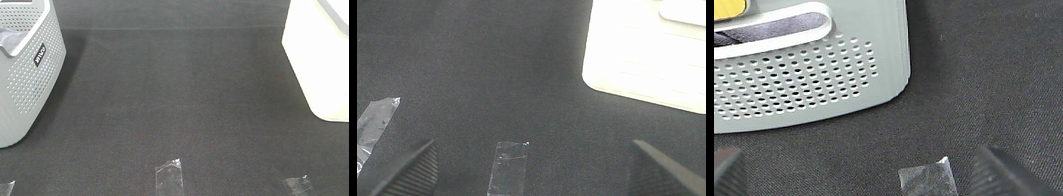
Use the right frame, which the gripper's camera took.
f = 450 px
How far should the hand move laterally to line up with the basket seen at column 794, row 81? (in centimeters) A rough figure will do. left by 5 cm
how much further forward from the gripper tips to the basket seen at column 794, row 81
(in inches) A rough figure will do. approx. 10 in
